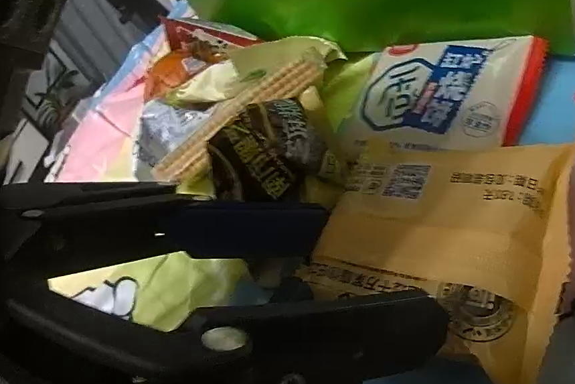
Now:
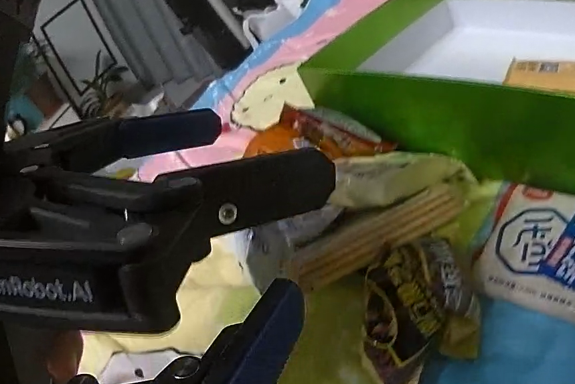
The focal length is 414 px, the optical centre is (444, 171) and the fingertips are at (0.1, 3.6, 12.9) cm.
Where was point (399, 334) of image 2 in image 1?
[245, 197]
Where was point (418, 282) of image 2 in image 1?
[257, 136]
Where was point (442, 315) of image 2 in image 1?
[289, 171]
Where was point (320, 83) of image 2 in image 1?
out of view
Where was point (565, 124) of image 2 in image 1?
out of view
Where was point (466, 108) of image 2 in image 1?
out of view
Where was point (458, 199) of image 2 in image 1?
[316, 66]
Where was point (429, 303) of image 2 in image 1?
[268, 156]
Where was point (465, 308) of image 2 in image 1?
[317, 163]
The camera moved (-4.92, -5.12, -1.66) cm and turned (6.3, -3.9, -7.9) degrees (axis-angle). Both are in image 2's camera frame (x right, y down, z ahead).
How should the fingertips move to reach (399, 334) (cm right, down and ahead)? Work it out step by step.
Same point in image 1: (245, 197)
Lens distortion: too large to triangulate
Depth by eye ≈ 15.9 cm
Right of the camera ≈ -1.8 cm
Down from the camera ≈ 6.6 cm
From the fingertips = (right, down, depth) - fingertips = (-1.8, 6.6, 15.9) - (0.1, 3.6, 12.9) = (-1.9, 3.0, 3.0) cm
Between the fingers? no
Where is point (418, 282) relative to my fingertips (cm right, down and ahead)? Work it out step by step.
Same point in image 1: (257, 136)
Lens distortion: too large to triangulate
Depth by eye ≈ 16.4 cm
Right of the camera = (x - centre x) · depth / focal length = (418 - 444) · 16.4 / 414 = -1.0 cm
Down from the camera = (y - centre y) · depth / focal length = (282 - 171) · 16.4 / 414 = 4.4 cm
From the fingertips = (right, down, depth) - fingertips = (-1.0, 4.4, 16.4) - (0.1, 3.6, 12.9) = (-1.1, 0.8, 3.5) cm
Between the fingers? no
